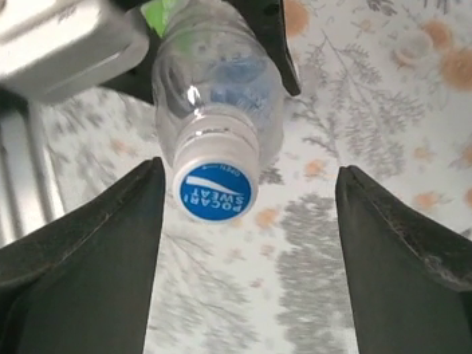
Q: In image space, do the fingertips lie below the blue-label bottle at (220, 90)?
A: Yes.
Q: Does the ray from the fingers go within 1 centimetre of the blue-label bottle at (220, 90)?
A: no
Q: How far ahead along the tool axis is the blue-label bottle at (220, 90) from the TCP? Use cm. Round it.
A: 6 centimetres along the approach axis.
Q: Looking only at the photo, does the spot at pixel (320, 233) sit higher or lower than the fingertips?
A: In the photo, the spot at pixel (320, 233) appears lower than the fingertips.
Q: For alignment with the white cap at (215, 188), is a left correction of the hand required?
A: yes
